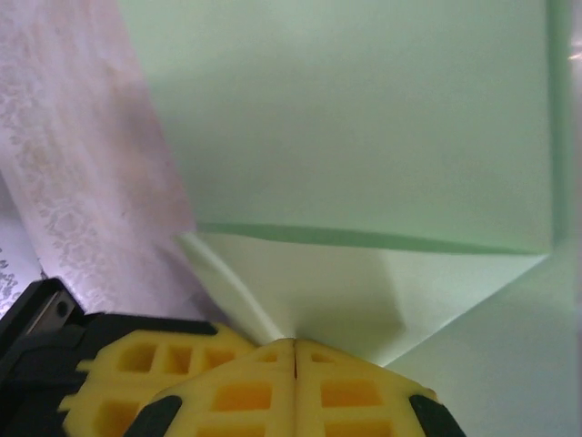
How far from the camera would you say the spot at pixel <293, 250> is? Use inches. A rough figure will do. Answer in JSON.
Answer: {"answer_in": 3}
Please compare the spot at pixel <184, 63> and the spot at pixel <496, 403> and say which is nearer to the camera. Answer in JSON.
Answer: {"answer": "spot at pixel <496, 403>"}
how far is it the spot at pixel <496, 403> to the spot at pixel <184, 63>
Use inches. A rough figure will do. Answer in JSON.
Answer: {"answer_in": 4}
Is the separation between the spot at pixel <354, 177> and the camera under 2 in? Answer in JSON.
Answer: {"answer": false}
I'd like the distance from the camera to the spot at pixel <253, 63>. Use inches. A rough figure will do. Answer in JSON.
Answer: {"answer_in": 3}
